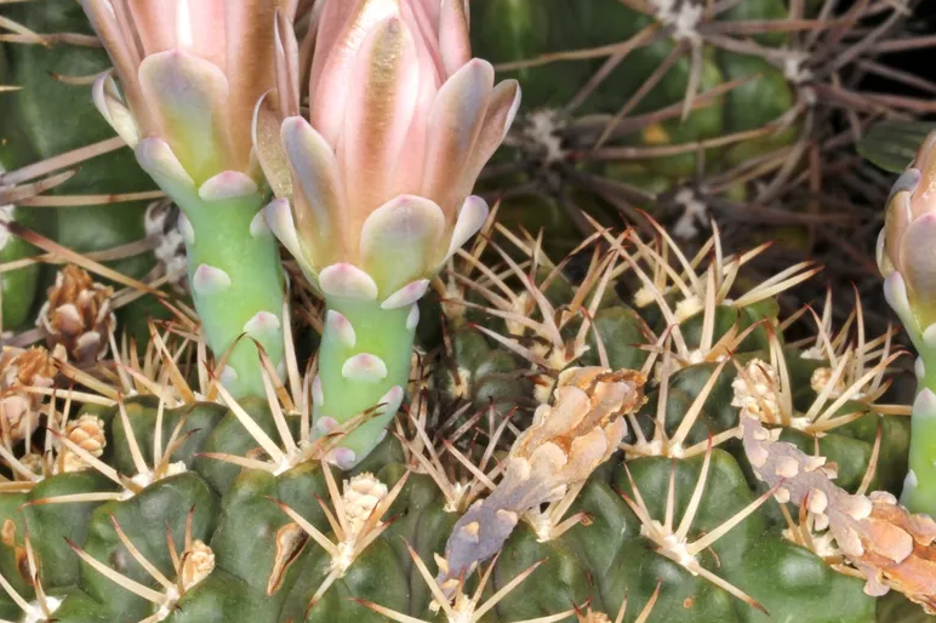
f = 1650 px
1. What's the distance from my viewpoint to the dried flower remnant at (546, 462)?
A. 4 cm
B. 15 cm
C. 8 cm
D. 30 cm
B. 15 cm
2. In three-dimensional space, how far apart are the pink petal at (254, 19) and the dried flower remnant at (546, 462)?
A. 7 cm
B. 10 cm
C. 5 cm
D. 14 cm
C. 5 cm
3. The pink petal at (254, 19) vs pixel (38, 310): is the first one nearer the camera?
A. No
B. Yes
B. Yes
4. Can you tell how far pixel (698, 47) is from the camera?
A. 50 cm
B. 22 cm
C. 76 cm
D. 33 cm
B. 22 cm
